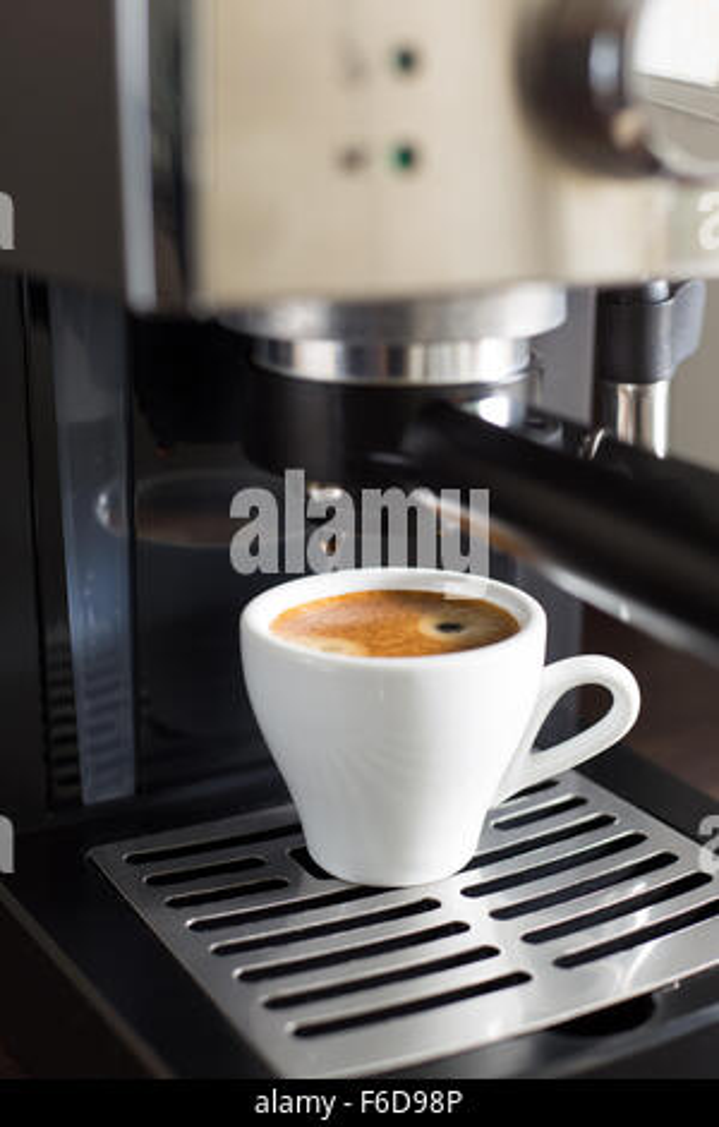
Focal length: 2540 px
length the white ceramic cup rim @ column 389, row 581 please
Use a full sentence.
A ruler laid along the white ceramic cup rim @ column 389, row 581 would read about 6.5 cm.

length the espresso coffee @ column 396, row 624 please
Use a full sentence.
A ruler laid along the espresso coffee @ column 396, row 624 would read about 5.3 cm.

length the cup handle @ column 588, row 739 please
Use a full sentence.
A ruler laid along the cup handle @ column 588, row 739 would read about 4.1 cm.

